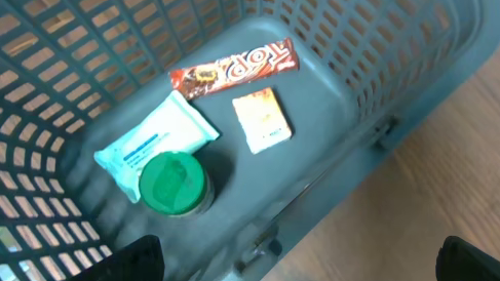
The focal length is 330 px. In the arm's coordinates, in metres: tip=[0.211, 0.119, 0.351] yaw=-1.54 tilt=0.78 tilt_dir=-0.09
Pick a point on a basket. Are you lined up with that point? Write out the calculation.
Basket: at (88, 19)
Spot straight below the gripper: (274, 250)
Gap right in the image: about -0.179 m
Gap up in the image: about 0.206 m
Image right, in the arm's axes = (cos(yaw), sin(yaw)) = (cos(-1.54), sin(-1.54)) = (0.031, -1.000)
Image up, in the arm's axes = (-sin(yaw), cos(yaw)) = (1.000, 0.031)
Move = gap right * image right + gap up * image up = -0.179 * (0.031, -1.000) + 0.206 * (1.000, 0.031) = (0.200, 0.185) m
Goal = tip + move = (0.211, 0.119) + (0.200, 0.185) = (0.411, 0.304) m
Distance to move = sqrt(0.200^2 + 0.185^2) = 0.272 m
Lined up (within 0.02 m)? 0.272 >= 0.02, so no
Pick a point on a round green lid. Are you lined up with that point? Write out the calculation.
Round green lid: at (174, 177)
Spot straight below the gripper: (274, 250)
Gap right in the image: about -0.096 m
Gap up in the image: about 0.068 m
Image right, in the arm's axes = (cos(yaw), sin(yaw)) = (cos(-1.54), sin(-1.54)) = (0.031, -1.000)
Image up, in the arm's axes = (-sin(yaw), cos(yaw)) = (1.000, 0.031)
Move = gap right * image right + gap up * image up = -0.096 * (0.031, -1.000) + 0.068 * (1.000, 0.031) = (0.065, 0.098) m
Goal = tip + move = (0.211, 0.119) + (0.065, 0.098) = (0.276, 0.217) m
Distance to move = sqrt(0.065^2 + 0.098^2) = 0.118 m
Lined up (within 0.02 m)? 0.118 >= 0.02, so no
